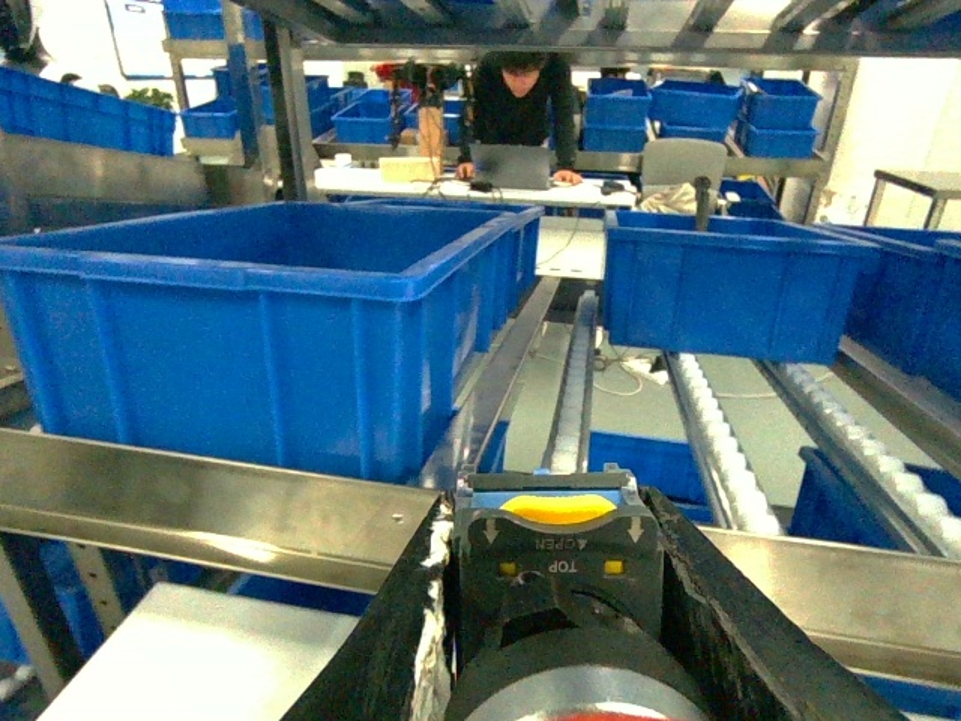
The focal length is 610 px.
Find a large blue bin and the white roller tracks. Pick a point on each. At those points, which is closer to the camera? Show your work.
Large blue bin: at (272, 323), depth ≈ 41.0 cm
White roller tracks: at (723, 451), depth ≈ 66.7 cm
Depths: 41.0 < 66.7
Answer: large blue bin
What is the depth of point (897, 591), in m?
0.42
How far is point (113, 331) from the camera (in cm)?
43.5
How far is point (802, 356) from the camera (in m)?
0.85
